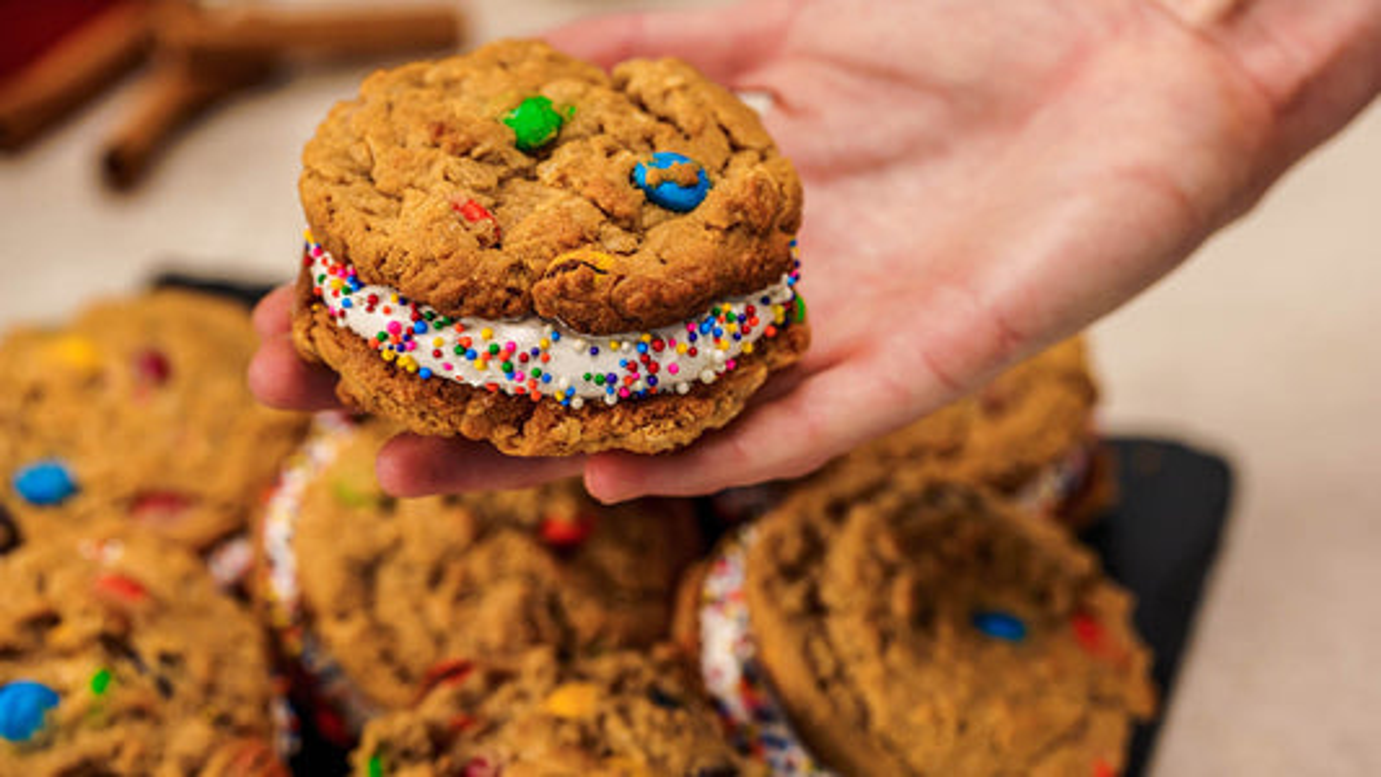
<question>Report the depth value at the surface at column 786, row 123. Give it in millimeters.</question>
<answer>Close to 388 mm.</answer>
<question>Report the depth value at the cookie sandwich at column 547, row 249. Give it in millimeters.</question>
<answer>Close to 298 mm.</answer>
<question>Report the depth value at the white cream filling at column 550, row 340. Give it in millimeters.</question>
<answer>Close to 296 mm.</answer>
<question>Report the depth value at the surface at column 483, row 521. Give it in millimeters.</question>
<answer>Close to 385 mm.</answer>
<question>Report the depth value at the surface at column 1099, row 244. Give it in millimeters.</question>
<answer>Close to 349 mm.</answer>
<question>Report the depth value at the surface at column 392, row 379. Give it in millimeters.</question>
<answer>Close to 300 mm.</answer>
